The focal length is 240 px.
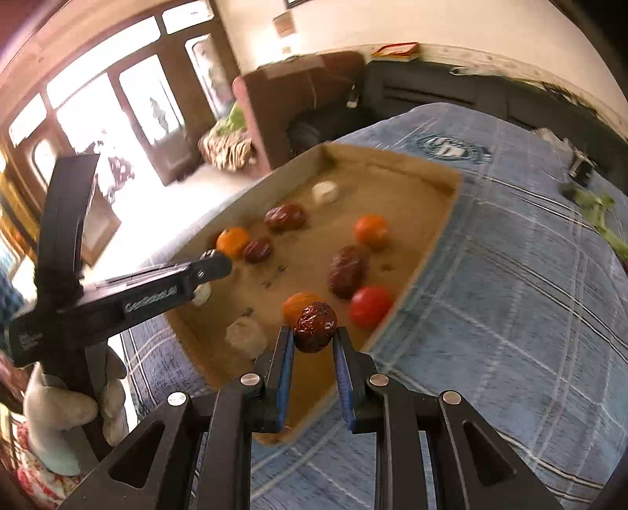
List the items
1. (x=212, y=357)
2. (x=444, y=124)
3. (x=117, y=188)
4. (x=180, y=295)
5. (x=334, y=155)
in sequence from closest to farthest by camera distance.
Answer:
(x=180, y=295) → (x=212, y=357) → (x=334, y=155) → (x=444, y=124) → (x=117, y=188)

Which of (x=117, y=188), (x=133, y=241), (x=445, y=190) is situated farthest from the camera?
(x=117, y=188)

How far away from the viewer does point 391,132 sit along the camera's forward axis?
1.225 feet

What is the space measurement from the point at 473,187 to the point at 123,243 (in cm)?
289.4

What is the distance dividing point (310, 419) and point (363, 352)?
47 millimetres

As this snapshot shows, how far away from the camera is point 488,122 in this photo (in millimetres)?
371

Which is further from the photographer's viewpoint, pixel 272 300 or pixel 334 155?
pixel 334 155

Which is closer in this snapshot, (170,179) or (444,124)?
(444,124)

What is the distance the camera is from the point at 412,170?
251mm

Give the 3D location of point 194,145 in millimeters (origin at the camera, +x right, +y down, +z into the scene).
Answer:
(-1522, -1653, 2605)

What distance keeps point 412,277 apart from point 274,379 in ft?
0.377

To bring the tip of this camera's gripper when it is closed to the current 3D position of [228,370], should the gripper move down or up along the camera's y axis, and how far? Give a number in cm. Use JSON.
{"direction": "down", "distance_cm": 4.1}

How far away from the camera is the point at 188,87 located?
6.801ft

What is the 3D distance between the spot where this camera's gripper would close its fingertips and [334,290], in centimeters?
5.7

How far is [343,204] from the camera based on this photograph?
0.263 meters

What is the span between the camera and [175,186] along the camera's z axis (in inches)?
98.85

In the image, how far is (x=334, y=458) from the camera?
0.387 ft

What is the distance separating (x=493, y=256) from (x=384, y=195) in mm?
139

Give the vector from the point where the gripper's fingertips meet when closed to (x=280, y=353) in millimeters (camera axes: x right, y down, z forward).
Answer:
(-13, -4, -39)

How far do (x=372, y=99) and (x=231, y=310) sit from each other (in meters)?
1.608

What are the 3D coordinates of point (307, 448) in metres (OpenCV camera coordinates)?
(-0.002, 0.115, 0.125)

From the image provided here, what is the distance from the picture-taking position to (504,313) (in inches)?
5.78

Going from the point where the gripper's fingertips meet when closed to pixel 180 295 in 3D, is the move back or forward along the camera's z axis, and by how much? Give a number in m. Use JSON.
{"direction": "back", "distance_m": 0.019}

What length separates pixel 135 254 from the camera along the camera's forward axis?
1815 mm

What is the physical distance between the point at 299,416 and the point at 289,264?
0.133 metres

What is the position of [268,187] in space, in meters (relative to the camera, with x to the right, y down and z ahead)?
(-0.051, -0.102, 0.283)

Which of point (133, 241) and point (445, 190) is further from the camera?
point (133, 241)
